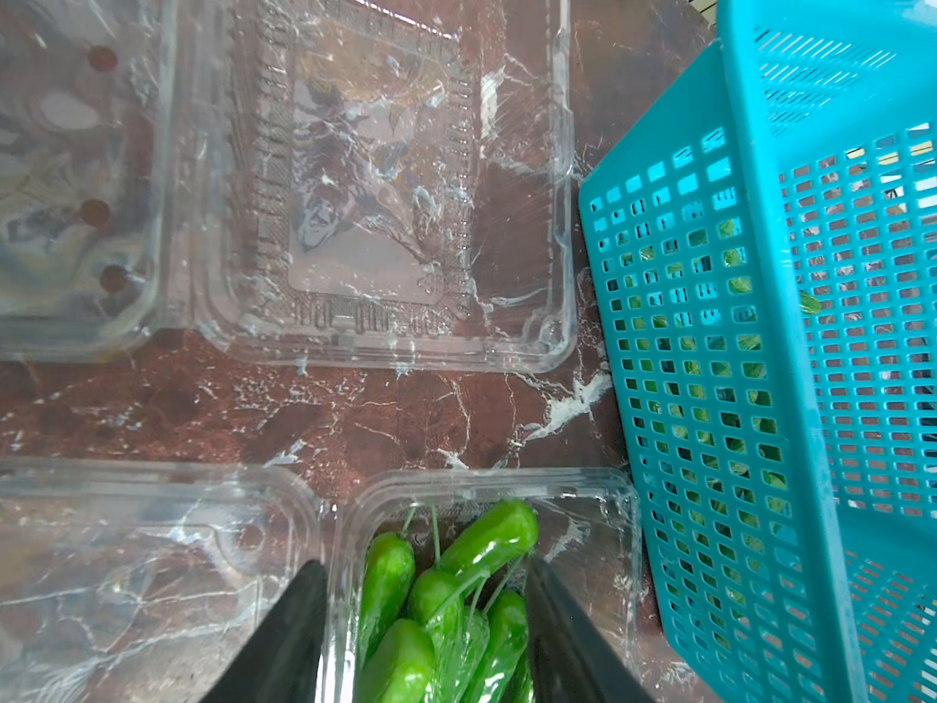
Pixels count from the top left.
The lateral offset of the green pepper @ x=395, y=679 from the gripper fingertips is 0.4 in to the left.
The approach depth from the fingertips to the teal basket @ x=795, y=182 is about 10.0 in.
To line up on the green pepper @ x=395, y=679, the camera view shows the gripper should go down.
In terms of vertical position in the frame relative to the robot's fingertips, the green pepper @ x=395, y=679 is further down.
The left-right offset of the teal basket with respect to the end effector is 11.0 in to the right.
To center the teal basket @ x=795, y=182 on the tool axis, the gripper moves 11.0 in to the right and 2.4 in up.
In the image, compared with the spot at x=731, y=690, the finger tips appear higher.
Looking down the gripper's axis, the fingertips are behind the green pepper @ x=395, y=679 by 0.6 in.
